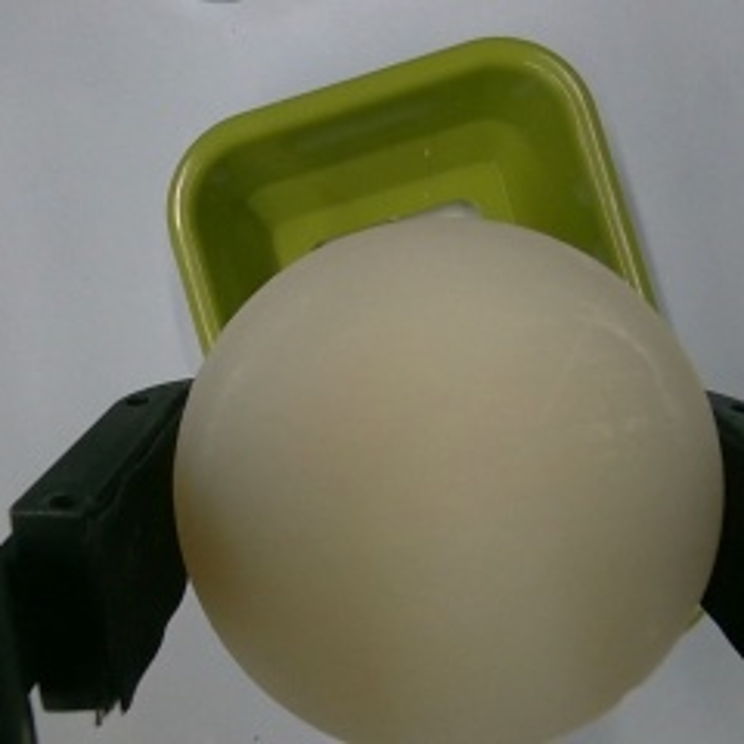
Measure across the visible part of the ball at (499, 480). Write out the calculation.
Real span ~ 6.3 cm
Edge pixels: (174, 474), (720, 485)
Apparent span = sqrt((720 - 174)**2 + (485 - 474)**2) = 546 px
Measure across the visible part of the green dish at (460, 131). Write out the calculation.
Real span ~ 9.3 cm
Edge pixels: (168, 212), (612, 166)
Apparent span = sqrt((612 - 168)**2 + (212 - 166)**2) = 446 px
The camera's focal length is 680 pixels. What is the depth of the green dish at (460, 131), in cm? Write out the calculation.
Distance from the camera = focal length * real span / apparent span = 680 * 9.3 / 446 = 14.2 cm
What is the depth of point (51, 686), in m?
0.067
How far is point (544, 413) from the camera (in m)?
0.071
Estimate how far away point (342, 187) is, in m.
0.163
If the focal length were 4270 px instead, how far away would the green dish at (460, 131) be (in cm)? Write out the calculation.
Distance from the camera = focal length * real span / apparent span = 4270 * 9.3 / 446 = 89.0 cm
